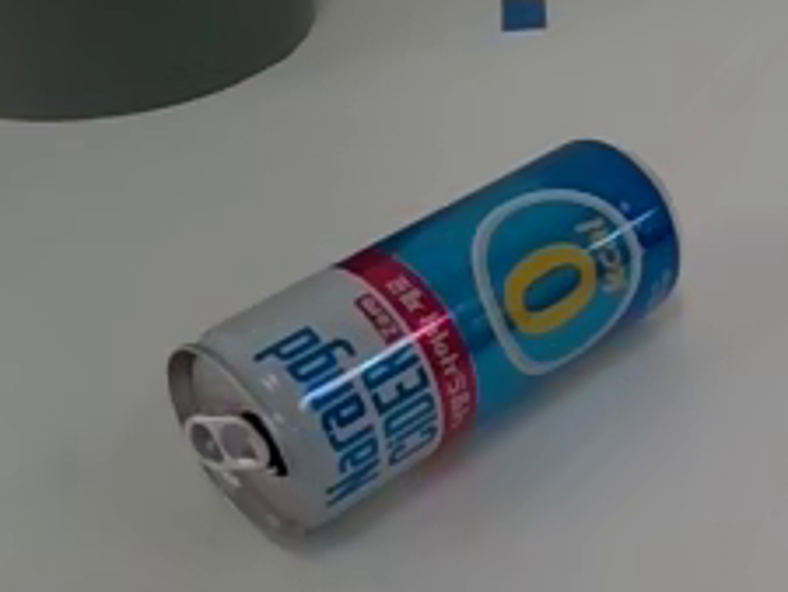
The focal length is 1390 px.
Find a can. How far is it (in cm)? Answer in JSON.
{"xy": [439, 327], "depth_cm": 32.7}
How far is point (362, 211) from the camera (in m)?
0.46
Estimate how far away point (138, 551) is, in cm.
33.2
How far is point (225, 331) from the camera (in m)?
0.31
